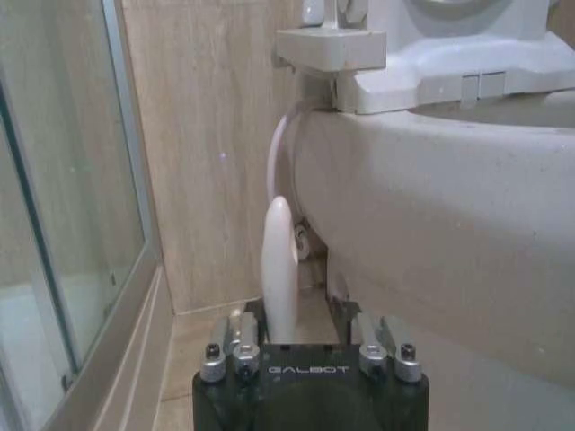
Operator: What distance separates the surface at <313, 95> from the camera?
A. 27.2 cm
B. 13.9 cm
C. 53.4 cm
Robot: C
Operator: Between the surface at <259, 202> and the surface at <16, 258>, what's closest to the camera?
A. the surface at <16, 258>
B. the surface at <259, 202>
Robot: A
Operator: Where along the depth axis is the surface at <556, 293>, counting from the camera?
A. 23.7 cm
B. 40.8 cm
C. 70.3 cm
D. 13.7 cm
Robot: A
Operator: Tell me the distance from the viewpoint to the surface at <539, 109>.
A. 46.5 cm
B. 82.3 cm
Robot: A
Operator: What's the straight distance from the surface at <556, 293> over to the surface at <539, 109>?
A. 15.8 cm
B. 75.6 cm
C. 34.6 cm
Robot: C
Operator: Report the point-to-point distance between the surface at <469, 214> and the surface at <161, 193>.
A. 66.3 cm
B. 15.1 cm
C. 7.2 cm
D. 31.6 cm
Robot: A
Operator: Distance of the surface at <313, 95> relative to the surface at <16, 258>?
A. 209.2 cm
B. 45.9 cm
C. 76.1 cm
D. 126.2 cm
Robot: B
